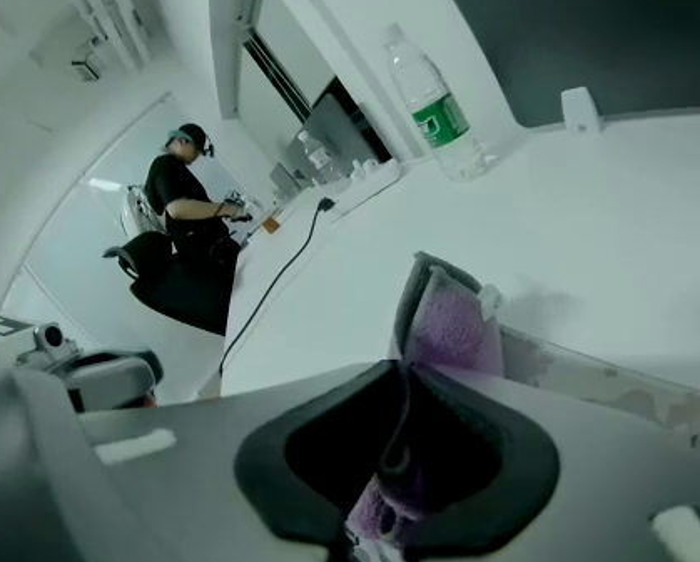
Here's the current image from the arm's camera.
1. Give the depth of the cloth located at <450, 332> relative to the camera. I need it in centimetres. Round it. Say it as you would aloud.
eleven centimetres
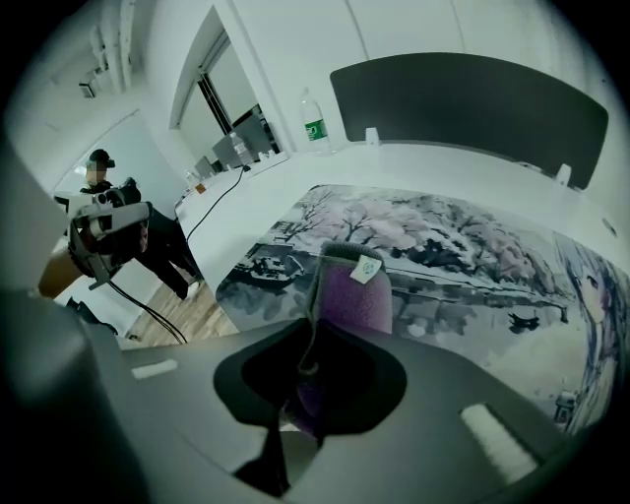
2. Give the depth of pixel <259, 244> relative to the camera. I need it in centimetres. Round it. Say it as you would aloud.
twenty-four centimetres
